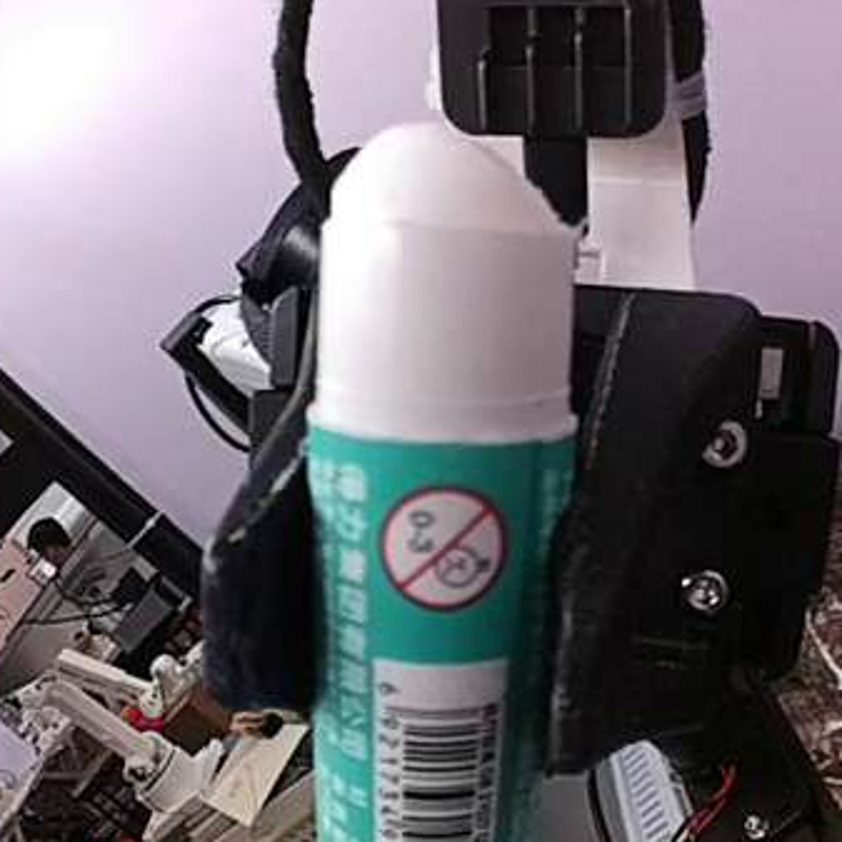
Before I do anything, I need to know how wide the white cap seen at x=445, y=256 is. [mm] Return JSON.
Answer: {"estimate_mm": 21}
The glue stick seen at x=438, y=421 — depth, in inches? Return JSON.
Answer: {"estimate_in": 2.5}
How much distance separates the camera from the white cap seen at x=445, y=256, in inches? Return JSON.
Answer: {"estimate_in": 2.5}
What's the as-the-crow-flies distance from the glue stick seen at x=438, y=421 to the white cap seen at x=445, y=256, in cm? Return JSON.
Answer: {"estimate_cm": 1.2}
